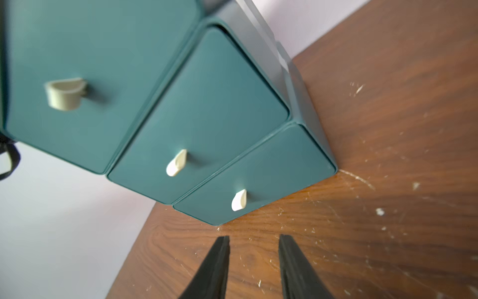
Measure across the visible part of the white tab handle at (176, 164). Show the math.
Actual size ≈ 2.3 cm
Edge pixels: (168, 174), (187, 152)
Size in pixels = √((187 − 168)² + (174 − 152)²) = 29 px
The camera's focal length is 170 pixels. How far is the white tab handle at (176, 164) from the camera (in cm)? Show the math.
Distance from the camera = focal length × actual size / size in pixels = 170 × 2.3 / 29 = 13.5 cm
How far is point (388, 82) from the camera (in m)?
0.167
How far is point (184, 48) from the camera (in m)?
0.092
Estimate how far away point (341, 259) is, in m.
0.120
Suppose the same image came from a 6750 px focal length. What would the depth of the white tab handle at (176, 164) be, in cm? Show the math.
Distance from the camera = focal length × actual size / size in pixels = 6750 × 2.3 / 29 = 535.3 cm
